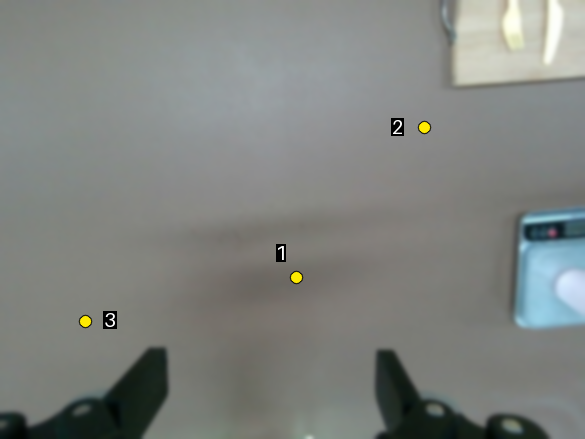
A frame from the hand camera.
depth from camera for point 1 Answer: About 58.8 cm
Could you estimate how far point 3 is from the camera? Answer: About 58.7 cm
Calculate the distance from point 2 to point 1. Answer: About 31.1 cm
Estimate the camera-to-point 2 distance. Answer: About 54.2 cm
